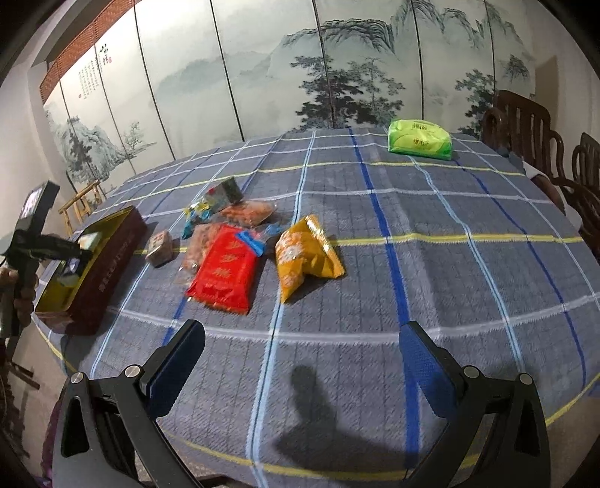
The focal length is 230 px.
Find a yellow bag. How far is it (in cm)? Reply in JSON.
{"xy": [304, 255], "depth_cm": 19.4}
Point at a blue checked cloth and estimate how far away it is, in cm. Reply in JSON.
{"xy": [413, 263], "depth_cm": 20.8}
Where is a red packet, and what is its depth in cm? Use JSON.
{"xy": [225, 274], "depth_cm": 21.3}
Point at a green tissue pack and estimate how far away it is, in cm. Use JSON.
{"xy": [420, 140], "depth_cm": 37.4}
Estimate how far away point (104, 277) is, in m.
0.234
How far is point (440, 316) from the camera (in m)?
0.161
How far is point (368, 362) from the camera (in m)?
0.149
